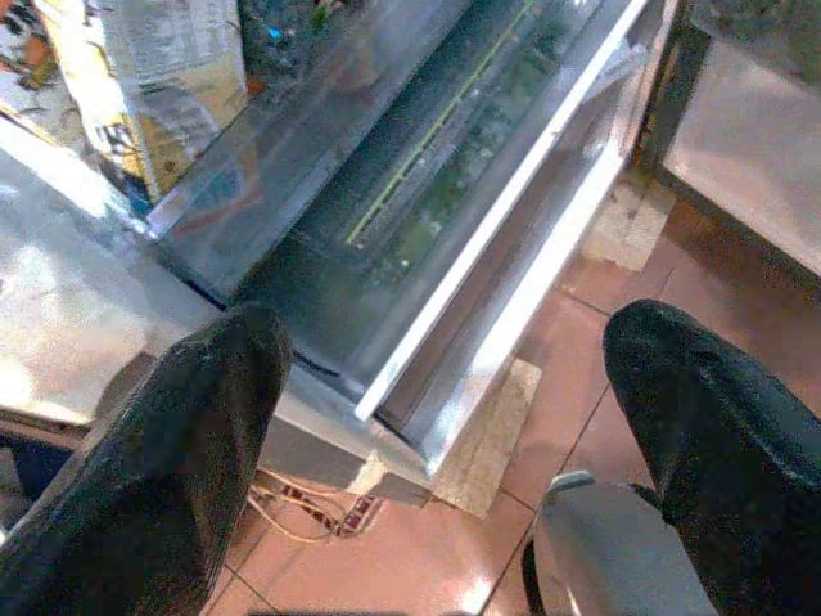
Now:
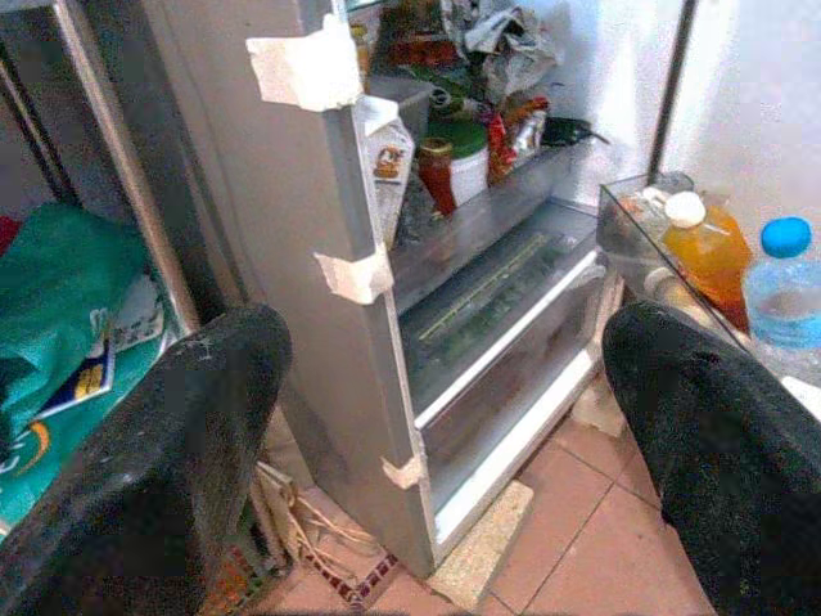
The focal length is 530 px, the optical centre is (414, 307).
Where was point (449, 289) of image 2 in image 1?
[385, 137]
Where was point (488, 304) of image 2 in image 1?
[454, 153]
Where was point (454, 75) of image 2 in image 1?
out of view
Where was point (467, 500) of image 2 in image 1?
[460, 409]
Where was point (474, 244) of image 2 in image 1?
[416, 44]
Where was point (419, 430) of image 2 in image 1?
[371, 416]
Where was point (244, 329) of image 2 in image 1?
on the gripper
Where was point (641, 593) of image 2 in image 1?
hidden
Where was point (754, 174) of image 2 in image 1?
out of view
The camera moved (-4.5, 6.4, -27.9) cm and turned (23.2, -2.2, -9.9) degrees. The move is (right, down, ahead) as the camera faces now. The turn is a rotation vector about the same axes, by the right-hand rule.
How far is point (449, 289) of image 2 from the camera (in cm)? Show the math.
In image 1: (385, 137)
Lens distortion: small
With the camera's turn undone = (385, 137) rotated by (-23.2, 2.2, 9.9) degrees = (417, 356)
Disparity in y = 356 - 289 = 67 px
Pixels from centre = 356 - 307 = 49 px
Depth = (focal length · move down - pixels from centre · move ahead) / disparity = (530 · 6.4 - 49 · (-27.9)) / 67 = (3392 - (-1367.1)) / 67 = 4759.1 / 67 = 71.0 cm
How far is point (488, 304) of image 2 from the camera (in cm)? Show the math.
In image 1: (454, 153)
Lens distortion: small
With the camera's turn undone = (454, 153) rotated by (-23.2, 2.2, 9.9) degrees = (480, 382)
Disparity in y = 382 - 304 = 78 px
Pixels from centre = 382 - 307 = 75 px
Depth = (focal length · move down - pixels from centre · move ahead) / disparity = (530 · 6.4 - 75 · (-27.9)) / 78 = (3392 - (-2092.5)) / 78 = 5484.5 / 78 = 70.3 cm
